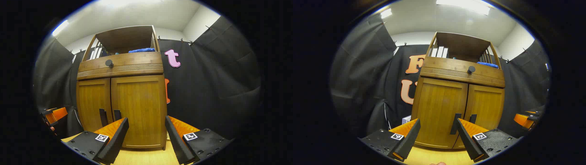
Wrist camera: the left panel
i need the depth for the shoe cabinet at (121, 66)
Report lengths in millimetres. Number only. 416
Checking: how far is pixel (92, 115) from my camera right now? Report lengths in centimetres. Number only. 35.6
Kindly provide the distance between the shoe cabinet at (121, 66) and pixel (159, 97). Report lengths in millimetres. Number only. 289
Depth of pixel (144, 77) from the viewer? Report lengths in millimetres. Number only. 397
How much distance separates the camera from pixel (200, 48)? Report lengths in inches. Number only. 35.8
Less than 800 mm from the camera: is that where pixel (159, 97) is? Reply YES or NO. YES
